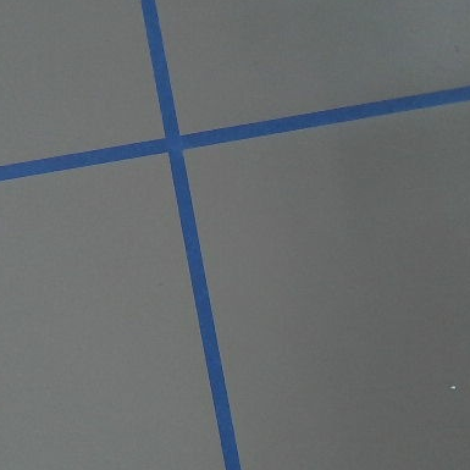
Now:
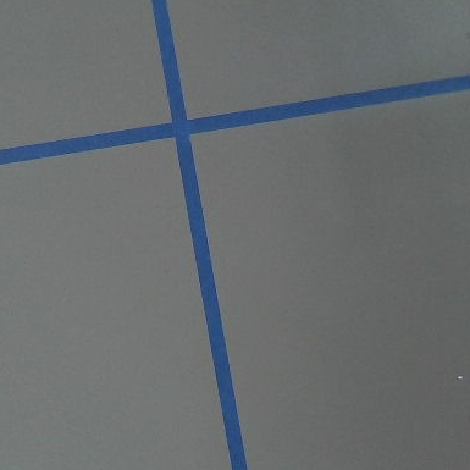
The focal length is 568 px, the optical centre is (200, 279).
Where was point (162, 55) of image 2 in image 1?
[155, 72]
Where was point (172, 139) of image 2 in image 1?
[166, 154]
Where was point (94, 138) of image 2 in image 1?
[88, 154]
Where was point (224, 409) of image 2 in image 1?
[219, 421]
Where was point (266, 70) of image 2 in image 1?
[258, 85]
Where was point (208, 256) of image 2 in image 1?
[202, 270]
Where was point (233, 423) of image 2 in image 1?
[229, 434]
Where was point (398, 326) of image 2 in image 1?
[391, 337]
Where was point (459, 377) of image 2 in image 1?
[452, 387]
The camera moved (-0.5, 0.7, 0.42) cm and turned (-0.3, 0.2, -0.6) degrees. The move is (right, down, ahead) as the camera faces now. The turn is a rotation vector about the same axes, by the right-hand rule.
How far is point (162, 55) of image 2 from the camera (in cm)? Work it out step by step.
In image 1: (155, 72)
Lens distortion: small
With the camera's turn undone = (155, 72) rotated by (0.3, -0.2, 0.6) degrees = (155, 68)
Parallax in y = 68 - 55 = 13 px
Pixels from centre = 68 - 279 = -211 px
Depth = (focal length · move down - pixels from centre · move ahead) / parallax = (568 · 0.7 - (-211) · 0.42) / 13 = (397.6 - (-88.62)) / 13 = 486.22 / 13 = 37.4 cm
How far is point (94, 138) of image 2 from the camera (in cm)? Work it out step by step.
In image 1: (88, 154)
Lens distortion: small
With the camera's turn undone = (88, 154) rotated by (0.3, -0.2, 0.6) degrees = (87, 150)
Parallax in y = 150 - 138 = 12 px
Pixels from centre = 150 - 279 = -129 px
Depth = (focal length · move down - pixels from centre · move ahead) / parallax = (568 · 0.7 - (-129) · 0.42) / 12 = (397.6 - (-54.18)) / 12 = 451.78 / 12 = 37.6 cm
